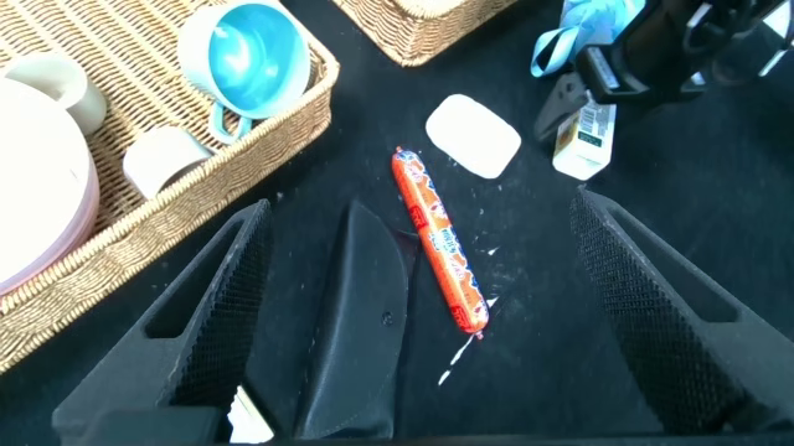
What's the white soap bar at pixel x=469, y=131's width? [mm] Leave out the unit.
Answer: 87
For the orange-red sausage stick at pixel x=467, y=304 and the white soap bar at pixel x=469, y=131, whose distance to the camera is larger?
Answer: white soap bar
